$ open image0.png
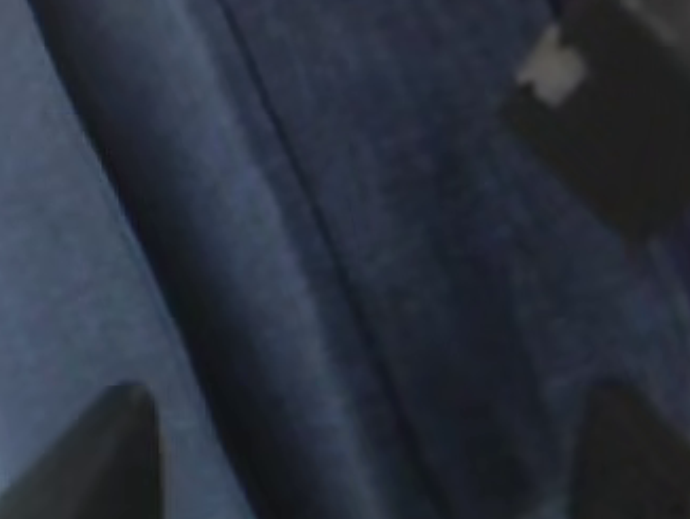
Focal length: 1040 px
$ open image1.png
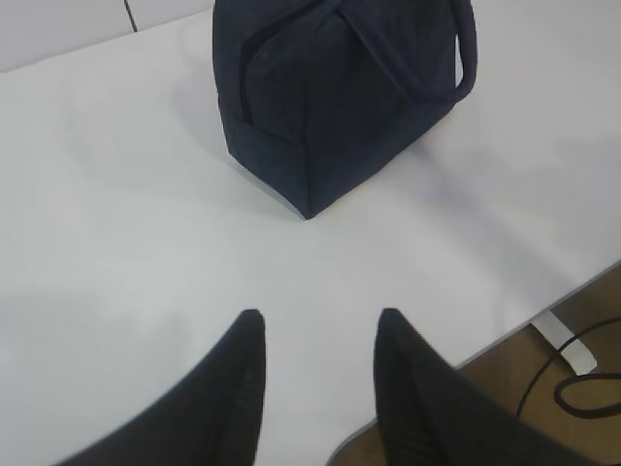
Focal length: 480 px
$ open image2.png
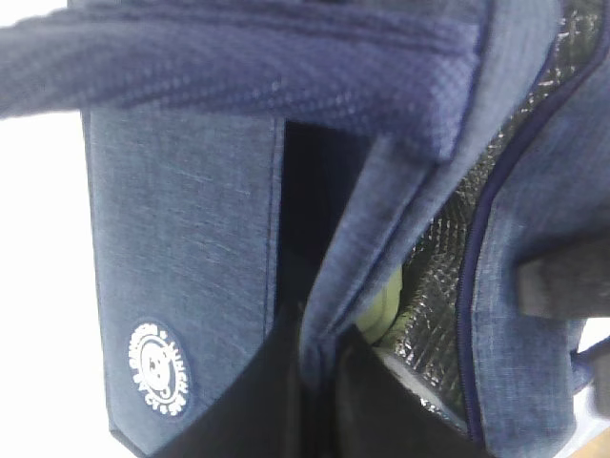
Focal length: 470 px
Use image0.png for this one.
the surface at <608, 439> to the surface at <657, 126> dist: 3.1 centimetres
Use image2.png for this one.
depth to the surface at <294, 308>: 11.1 centimetres
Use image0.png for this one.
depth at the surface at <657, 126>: 9.8 centimetres
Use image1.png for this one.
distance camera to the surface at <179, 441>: 6.6 centimetres
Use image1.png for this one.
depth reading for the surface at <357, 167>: 42.0 centimetres
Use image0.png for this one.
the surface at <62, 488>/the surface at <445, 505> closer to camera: the surface at <62, 488>
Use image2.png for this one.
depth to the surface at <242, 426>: 6.8 centimetres
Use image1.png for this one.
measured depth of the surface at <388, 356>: 9.9 centimetres
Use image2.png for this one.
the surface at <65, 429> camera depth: 24.1 centimetres
